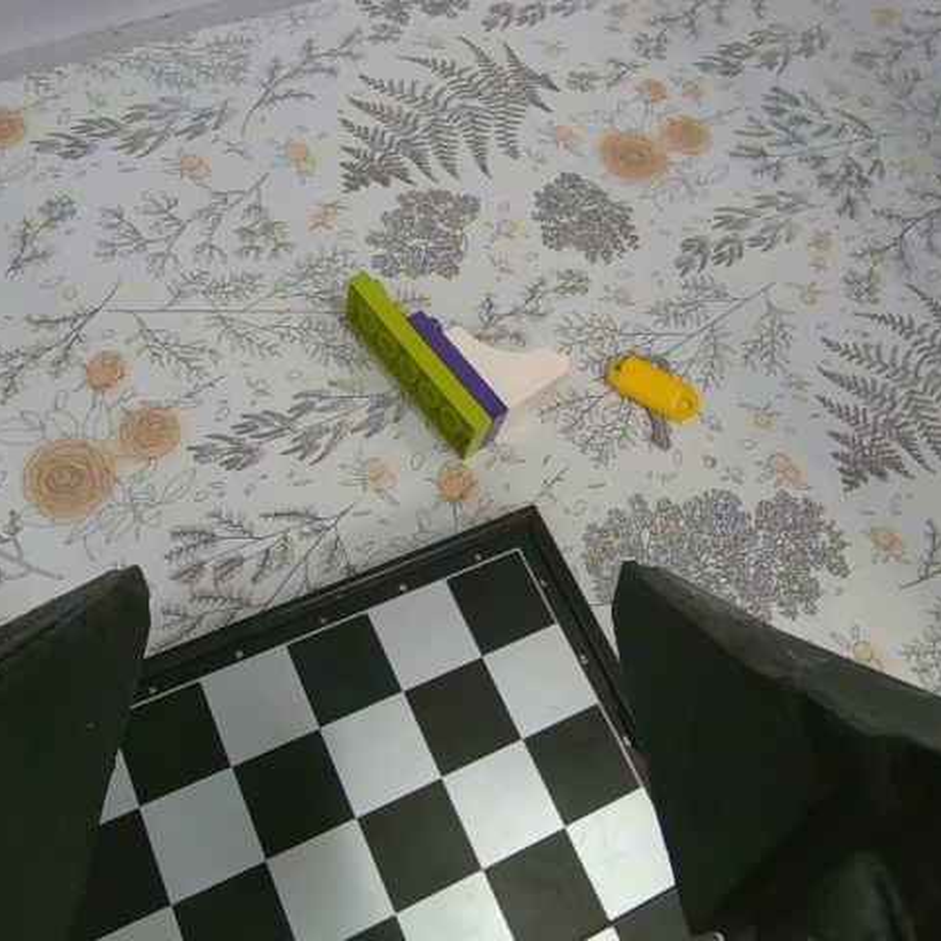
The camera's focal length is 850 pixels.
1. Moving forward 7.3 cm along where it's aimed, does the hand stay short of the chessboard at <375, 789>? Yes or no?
No
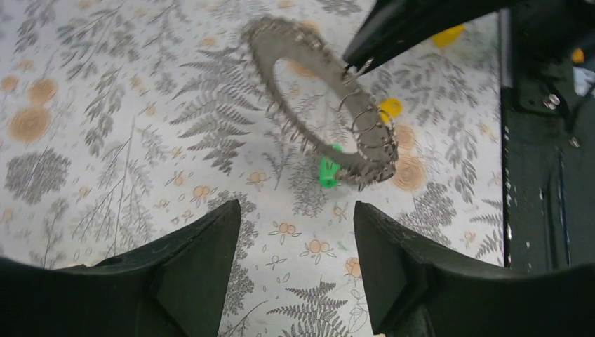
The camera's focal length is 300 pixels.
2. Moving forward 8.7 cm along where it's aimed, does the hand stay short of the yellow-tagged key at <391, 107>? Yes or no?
Yes
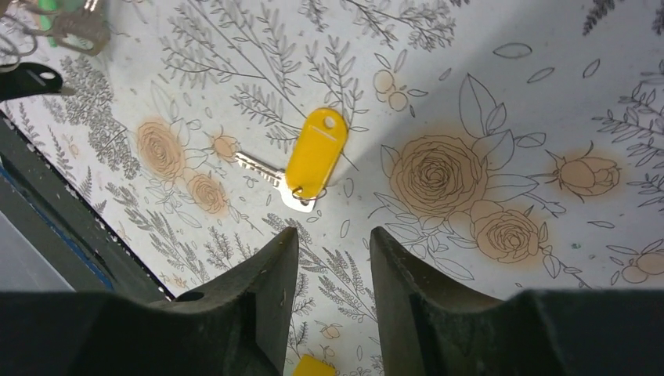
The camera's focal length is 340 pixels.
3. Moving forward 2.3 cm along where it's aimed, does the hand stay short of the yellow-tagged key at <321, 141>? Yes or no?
Yes
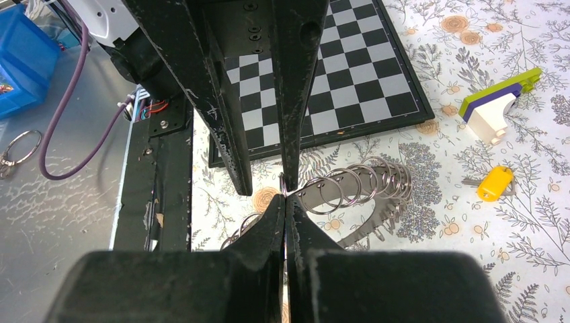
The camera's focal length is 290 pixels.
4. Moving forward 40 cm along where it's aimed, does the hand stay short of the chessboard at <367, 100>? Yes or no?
No
